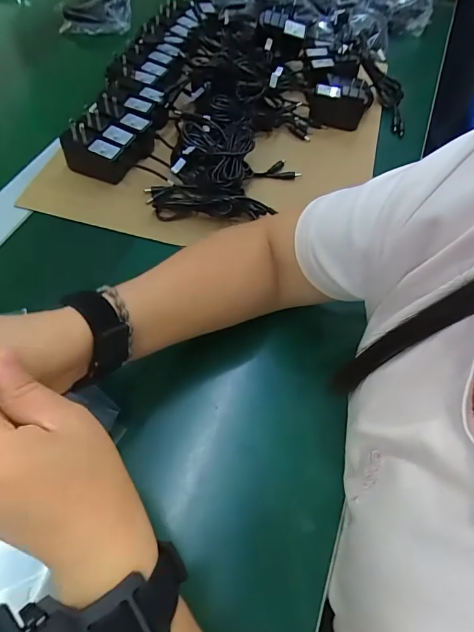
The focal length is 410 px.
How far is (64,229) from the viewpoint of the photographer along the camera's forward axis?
0.461 meters

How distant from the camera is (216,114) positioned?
1.691ft

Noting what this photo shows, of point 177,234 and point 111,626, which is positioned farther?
point 177,234

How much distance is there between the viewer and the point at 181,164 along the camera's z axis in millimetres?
461

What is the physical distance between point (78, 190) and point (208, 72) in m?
0.228

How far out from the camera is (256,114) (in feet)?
1.744

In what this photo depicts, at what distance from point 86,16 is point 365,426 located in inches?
31.27

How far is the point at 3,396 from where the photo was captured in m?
0.194

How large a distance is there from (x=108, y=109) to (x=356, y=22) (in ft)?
1.523

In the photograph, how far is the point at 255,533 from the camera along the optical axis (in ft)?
1.020

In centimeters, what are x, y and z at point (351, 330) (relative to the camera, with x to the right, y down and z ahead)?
(11.1, 1.4, 39.5)

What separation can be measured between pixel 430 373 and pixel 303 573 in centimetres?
17.7

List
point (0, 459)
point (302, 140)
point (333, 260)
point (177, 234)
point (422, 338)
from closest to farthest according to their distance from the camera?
point (0, 459), point (422, 338), point (333, 260), point (177, 234), point (302, 140)

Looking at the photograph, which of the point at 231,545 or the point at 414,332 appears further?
the point at 231,545

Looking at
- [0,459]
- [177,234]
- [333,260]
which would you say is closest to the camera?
[0,459]

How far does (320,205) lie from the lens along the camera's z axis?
310 mm

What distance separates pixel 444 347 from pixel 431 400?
0.102 ft

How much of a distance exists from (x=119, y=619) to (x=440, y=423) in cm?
18.2

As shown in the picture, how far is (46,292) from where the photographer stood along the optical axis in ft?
1.596

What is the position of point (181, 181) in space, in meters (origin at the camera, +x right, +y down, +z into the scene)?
(-0.065, -0.156, 0.470)

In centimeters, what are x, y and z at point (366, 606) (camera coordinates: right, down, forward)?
(7.0, 15.6, 21.9)

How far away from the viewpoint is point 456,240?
0.215 meters

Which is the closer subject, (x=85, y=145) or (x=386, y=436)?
(x=386, y=436)
